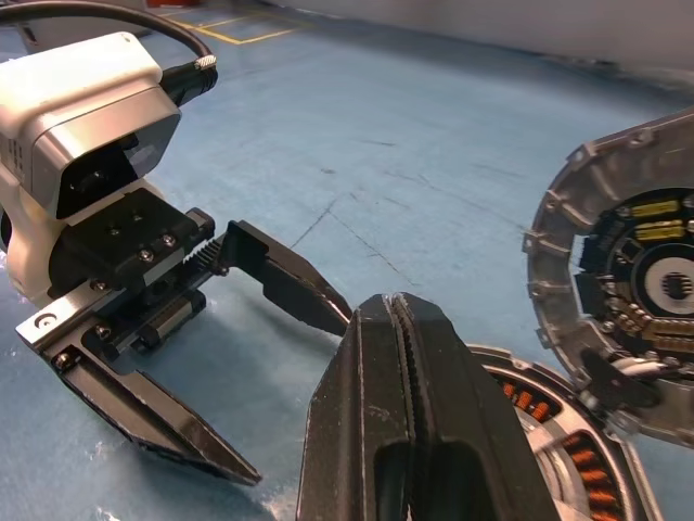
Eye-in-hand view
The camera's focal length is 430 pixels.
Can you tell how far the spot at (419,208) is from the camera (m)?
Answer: Roughly 0.282 meters from the viewpoint.
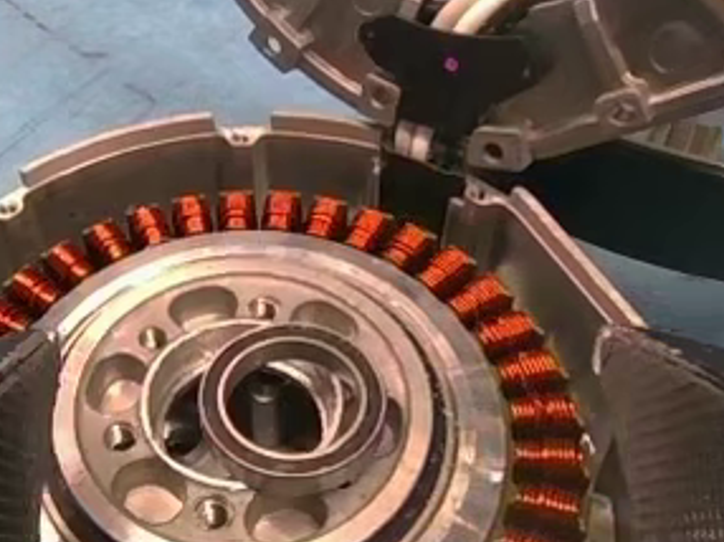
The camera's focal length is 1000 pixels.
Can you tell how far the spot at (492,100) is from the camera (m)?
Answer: Roughly 0.128 meters from the viewpoint.
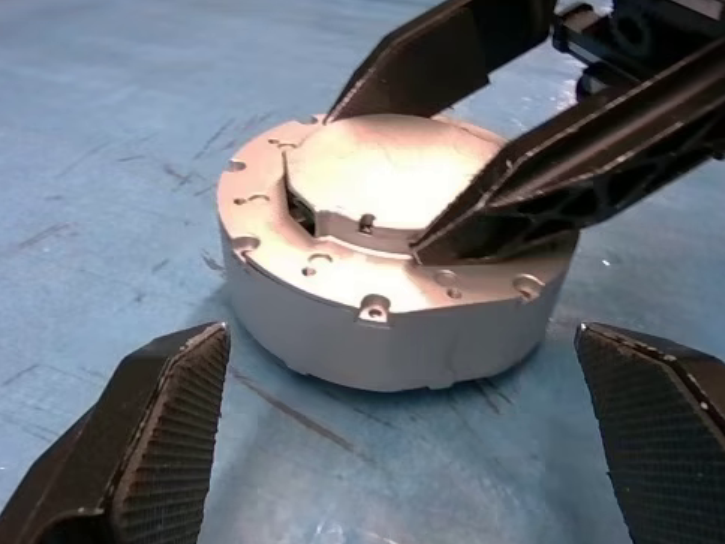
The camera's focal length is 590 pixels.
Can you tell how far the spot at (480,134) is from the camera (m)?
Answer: Roughly 0.166 meters from the viewpoint.
